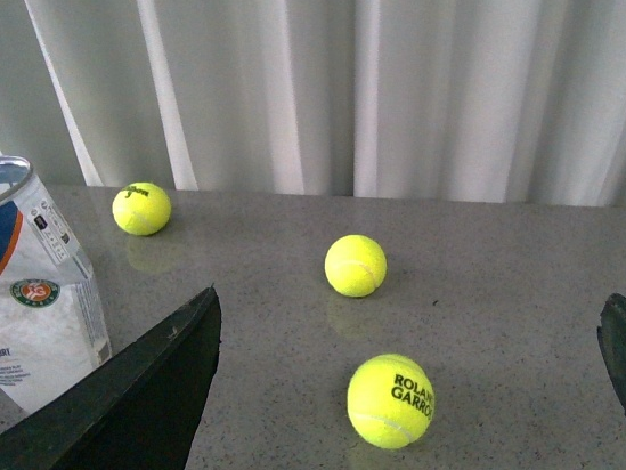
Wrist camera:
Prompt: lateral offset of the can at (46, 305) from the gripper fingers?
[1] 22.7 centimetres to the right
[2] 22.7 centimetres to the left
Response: 2

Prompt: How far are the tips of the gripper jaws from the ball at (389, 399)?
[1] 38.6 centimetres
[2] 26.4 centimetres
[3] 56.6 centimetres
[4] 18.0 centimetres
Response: 2

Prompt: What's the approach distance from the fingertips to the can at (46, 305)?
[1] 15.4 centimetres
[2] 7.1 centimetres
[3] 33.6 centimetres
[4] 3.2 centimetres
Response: 1

